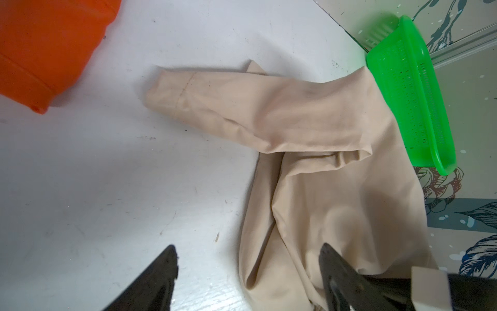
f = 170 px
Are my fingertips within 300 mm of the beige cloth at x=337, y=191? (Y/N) Y
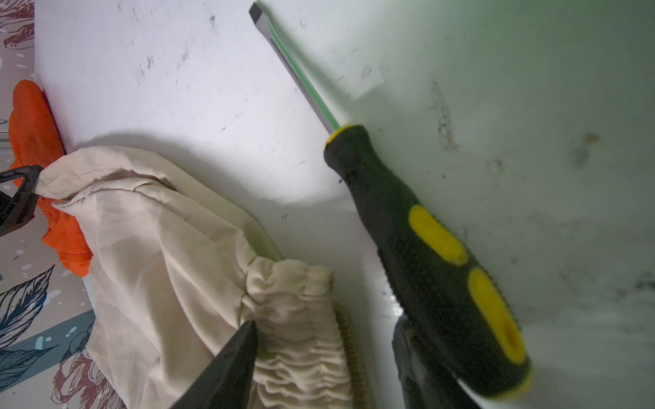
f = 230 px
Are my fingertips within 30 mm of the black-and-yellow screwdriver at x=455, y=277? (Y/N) N
